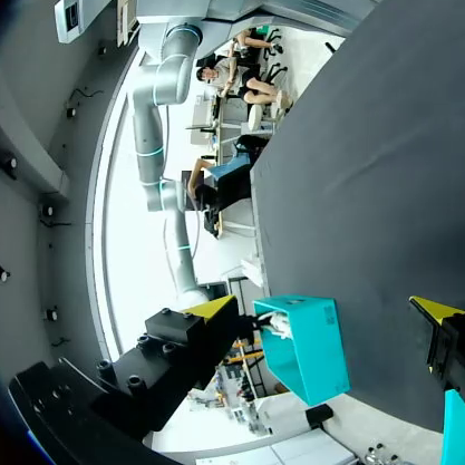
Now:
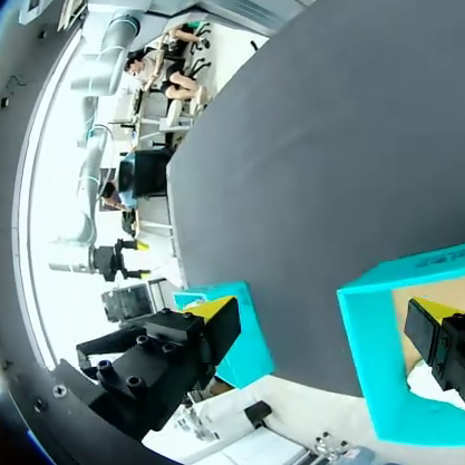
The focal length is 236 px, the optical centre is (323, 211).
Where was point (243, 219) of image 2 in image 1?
[334, 234]
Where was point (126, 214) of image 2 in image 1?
[209, 215]
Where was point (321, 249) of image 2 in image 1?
[420, 277]
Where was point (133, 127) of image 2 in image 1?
[213, 132]
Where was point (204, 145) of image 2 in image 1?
[289, 153]
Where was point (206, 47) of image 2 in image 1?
[280, 52]
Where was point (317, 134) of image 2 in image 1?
[418, 145]
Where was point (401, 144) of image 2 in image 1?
out of view
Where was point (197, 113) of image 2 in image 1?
[279, 117]
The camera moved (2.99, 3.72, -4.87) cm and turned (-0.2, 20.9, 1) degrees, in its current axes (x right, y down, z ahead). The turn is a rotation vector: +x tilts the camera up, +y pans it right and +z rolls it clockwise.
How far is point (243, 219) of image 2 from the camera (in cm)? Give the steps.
Same point in image 1: (334, 234)
Lens distortion: small
With the camera's turn undone = (334, 234) rotated by (0.2, -20.9, -1) degrees = (246, 235)
Shift in y = 235 - 219 = 16 px
Pixels from centre = 235 - 211 = 24 px
Depth = (focal length * move down - pixels from centre * move ahead) / shift = (236 * 3.72 - 24 * (-4.87)) / 16 = (877.92 - (-116.88)) / 16 = 994.8 / 16 = 62.2 cm
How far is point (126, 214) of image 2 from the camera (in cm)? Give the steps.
Same point in image 1: (209, 215)
Lens distortion: too large to triangulate
Depth ≈ 210.5 cm
